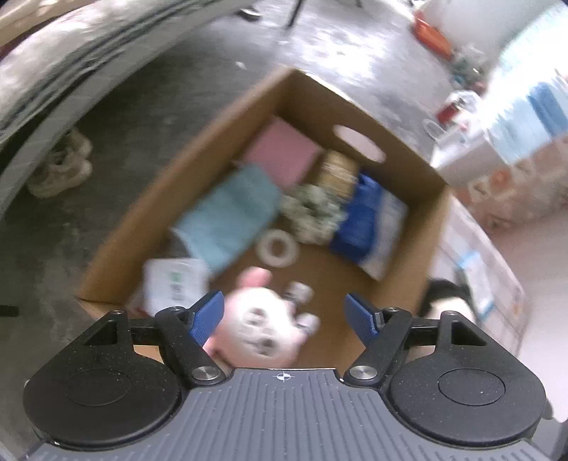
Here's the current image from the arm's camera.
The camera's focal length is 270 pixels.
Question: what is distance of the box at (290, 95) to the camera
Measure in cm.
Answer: 33.8 cm

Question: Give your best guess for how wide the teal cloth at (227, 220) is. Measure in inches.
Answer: 3.2 in

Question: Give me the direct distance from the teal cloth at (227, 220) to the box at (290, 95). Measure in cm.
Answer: 19.6 cm

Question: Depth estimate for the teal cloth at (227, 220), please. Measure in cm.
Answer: 31.2 cm

